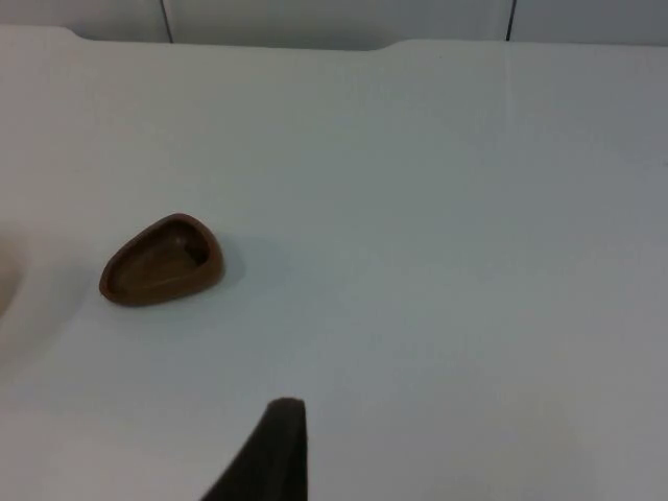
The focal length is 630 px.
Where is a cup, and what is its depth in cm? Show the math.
Pixel: (162, 261)
Edge pixels: (99, 290), (216, 240)
Apparent size = √((216 - 99)² + (290 - 240)²) = 127 px
True size ≈ 9.5 cm
Distance from the camera = focal length × true size / apparent size = 630 × 9.5 / 127 = 47.1 cm
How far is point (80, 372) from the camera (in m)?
0.46
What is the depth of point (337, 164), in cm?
60.0
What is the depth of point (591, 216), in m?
0.54
